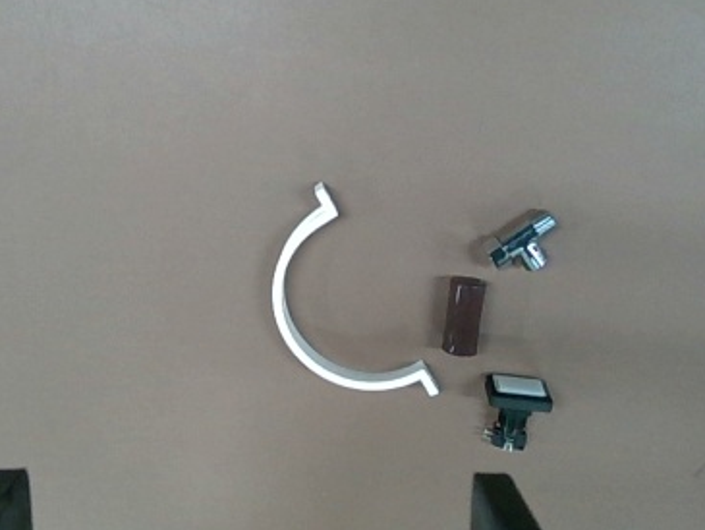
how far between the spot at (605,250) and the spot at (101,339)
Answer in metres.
0.438
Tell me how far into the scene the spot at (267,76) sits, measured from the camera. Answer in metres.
0.600
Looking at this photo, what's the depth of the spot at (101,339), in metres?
0.654
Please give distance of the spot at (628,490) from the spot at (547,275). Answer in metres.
0.210
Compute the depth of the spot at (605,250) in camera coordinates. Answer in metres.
0.632
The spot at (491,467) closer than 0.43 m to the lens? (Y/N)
N
